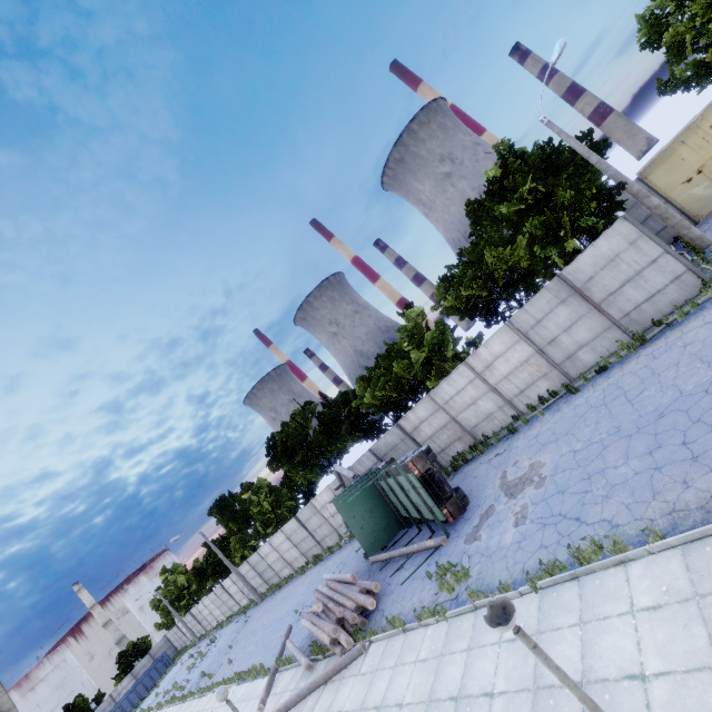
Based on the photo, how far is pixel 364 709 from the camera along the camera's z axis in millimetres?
9656

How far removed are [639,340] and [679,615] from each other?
10.1 metres

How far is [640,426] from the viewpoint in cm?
950

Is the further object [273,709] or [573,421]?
[273,709]

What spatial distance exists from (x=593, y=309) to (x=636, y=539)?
385 inches

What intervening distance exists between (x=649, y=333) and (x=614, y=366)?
1.70m

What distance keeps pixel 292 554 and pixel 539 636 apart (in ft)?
93.2

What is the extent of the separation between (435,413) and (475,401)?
2.34 meters

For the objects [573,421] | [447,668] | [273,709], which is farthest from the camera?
[273,709]

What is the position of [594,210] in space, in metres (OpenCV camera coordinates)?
(10.08, -6.13, 15.03)

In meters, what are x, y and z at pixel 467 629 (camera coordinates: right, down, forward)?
(2.78, 6.78, 8.84)

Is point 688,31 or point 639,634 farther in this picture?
point 688,31

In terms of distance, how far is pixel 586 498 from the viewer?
900 centimetres

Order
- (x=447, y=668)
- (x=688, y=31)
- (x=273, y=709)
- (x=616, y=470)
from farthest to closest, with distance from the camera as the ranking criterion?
(x=688, y=31) → (x=273, y=709) → (x=616, y=470) → (x=447, y=668)

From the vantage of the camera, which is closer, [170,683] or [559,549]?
[559,549]

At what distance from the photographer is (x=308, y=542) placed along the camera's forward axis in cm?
2927

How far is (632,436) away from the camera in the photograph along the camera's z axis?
9438 millimetres

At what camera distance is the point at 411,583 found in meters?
13.0

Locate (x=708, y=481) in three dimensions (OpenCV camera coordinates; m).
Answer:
(6.65, 2.36, 6.72)

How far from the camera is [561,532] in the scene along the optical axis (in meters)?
8.82

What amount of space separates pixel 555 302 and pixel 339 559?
2022cm

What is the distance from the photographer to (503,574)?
9.34 meters

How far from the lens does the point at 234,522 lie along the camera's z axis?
36906 millimetres
